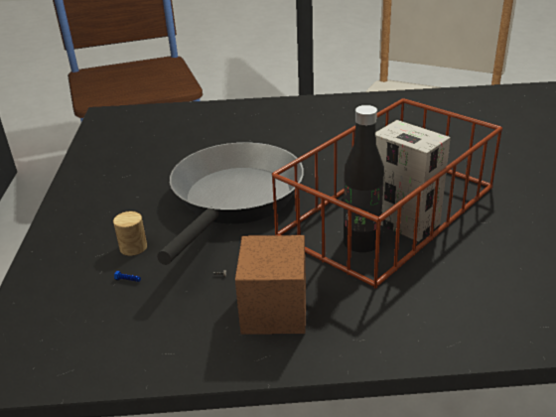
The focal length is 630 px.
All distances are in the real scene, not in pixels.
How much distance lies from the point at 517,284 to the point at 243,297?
0.407 m

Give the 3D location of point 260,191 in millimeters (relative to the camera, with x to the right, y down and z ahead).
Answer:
(-32, -32, 1159)

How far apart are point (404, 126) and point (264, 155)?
1.053 feet

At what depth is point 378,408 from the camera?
5.230 feet

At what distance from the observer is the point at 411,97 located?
1.494 meters

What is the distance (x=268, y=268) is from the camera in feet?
2.691

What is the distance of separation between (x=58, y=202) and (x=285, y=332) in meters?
0.550

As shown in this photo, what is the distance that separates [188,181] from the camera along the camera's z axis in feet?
3.872

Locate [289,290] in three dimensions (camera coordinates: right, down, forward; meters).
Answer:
(0.015, 0.105, 0.809)

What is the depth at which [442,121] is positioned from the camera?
4.525 feet

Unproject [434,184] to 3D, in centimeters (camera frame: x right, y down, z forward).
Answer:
(24.4, -3.8, 98.0)

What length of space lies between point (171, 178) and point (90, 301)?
0.951 ft

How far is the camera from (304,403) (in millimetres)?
1620

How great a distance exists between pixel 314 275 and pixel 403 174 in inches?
8.24

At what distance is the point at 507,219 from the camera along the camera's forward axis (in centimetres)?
105.3

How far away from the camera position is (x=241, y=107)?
148.7 centimetres

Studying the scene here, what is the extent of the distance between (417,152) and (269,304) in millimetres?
323

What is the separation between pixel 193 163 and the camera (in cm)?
120.1
